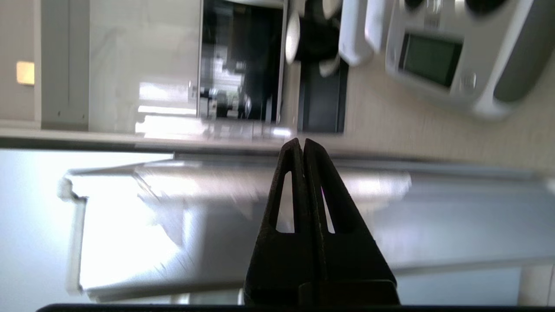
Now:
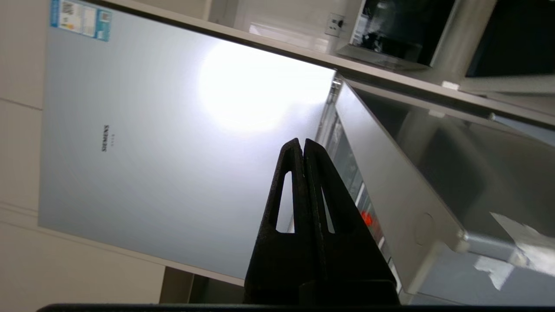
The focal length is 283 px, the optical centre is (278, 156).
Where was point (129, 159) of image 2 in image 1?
out of view
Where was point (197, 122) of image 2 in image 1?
[29, 238]
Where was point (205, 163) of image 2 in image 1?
[51, 280]
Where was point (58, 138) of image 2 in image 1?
out of view
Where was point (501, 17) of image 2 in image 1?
[307, 79]
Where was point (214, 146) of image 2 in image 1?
[58, 258]
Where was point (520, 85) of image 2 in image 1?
[326, 138]
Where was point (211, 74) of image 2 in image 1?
[34, 182]
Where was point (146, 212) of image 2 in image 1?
out of view
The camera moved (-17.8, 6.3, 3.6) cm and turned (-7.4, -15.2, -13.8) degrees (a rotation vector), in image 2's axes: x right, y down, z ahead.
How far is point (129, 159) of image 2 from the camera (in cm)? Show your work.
In image 1: out of view, so can't triangulate
Estimated depth ≈ 76.1 cm
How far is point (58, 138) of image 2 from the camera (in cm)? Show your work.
In image 1: out of view, so can't triangulate
Estimated depth ≈ 76.3 cm
